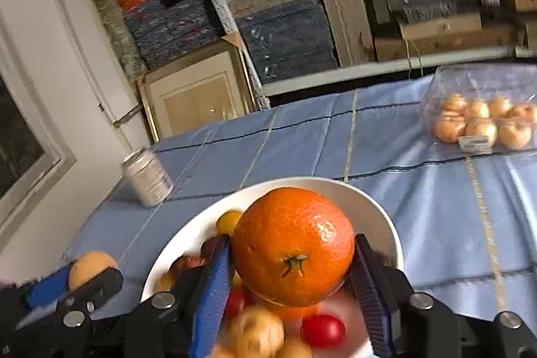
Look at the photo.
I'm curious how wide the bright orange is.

0.046m

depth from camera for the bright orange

0.096m

